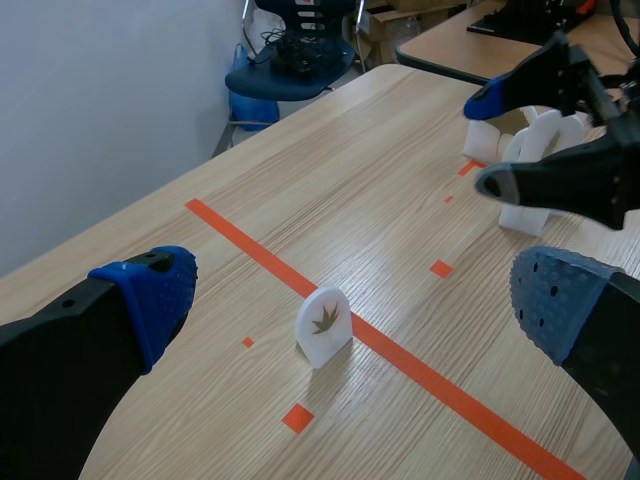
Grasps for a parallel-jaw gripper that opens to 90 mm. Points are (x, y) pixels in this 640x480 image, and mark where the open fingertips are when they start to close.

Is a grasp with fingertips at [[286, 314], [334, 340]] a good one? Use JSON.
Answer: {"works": true}

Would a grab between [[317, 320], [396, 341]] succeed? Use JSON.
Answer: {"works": false, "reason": "finger_hits_object"}

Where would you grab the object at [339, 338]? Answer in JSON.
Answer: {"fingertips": [[280, 316], [358, 322]]}

